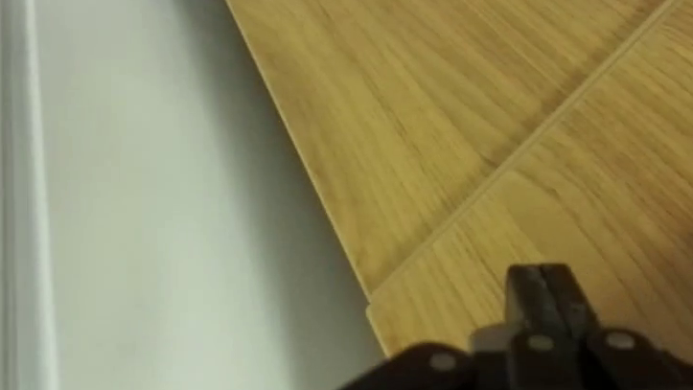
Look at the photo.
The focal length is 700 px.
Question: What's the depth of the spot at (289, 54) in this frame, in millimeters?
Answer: Estimated at 513 millimeters.

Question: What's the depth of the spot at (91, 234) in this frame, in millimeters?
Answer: Estimated at 360 millimeters.

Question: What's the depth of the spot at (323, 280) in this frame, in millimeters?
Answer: Estimated at 501 millimeters.

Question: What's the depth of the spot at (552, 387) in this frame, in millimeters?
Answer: Estimated at 104 millimeters.

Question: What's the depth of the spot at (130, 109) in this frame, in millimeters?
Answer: Estimated at 505 millimeters.

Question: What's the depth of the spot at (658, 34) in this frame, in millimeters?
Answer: Estimated at 295 millimeters.

